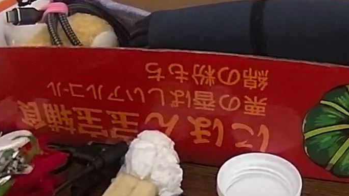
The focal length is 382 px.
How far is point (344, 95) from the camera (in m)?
0.170
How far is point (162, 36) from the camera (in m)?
0.174
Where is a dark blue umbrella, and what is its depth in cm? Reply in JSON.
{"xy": [283, 32], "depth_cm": 15.6}
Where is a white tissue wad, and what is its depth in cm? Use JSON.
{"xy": [155, 159], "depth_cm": 19.1}
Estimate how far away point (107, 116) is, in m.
0.206
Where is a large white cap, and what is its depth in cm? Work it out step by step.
Position in the image: (260, 190)
Edge pixels: (216, 191), (302, 191)
Size in pixels = 302 − 216 = 86 px
True size ≈ 4.1 cm
Depth = focal length × true size / size in pixels = 382 × 4.1 / 86 = 18.2 cm
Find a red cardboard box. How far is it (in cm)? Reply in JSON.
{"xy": [165, 108], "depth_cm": 19.5}
